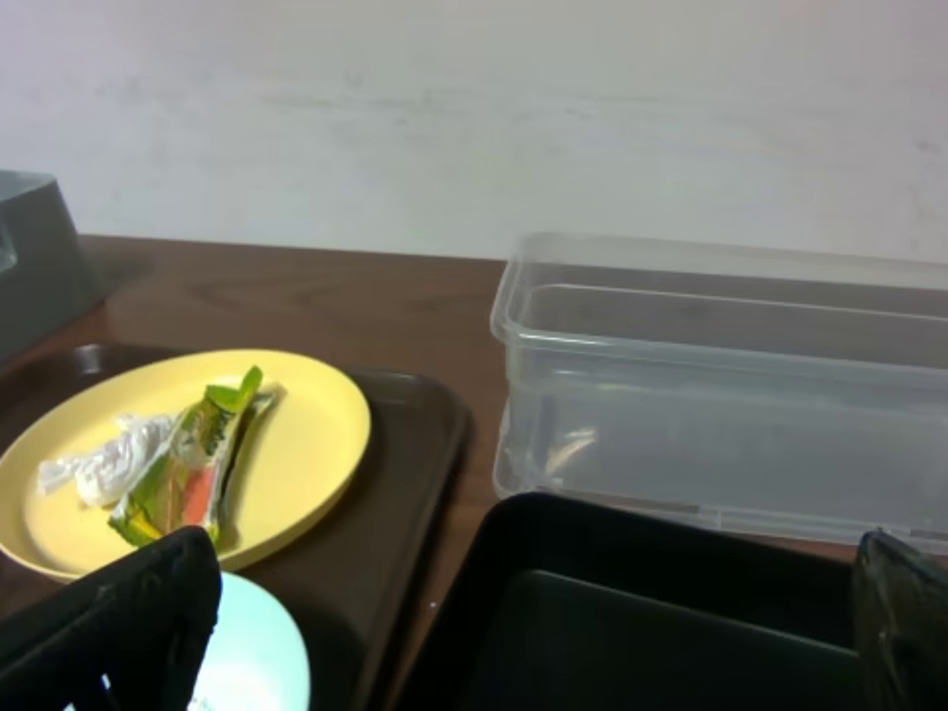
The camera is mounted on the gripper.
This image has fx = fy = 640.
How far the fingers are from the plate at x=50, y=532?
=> Estimated at 311 mm.
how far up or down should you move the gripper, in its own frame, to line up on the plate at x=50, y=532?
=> Go 132 mm down.
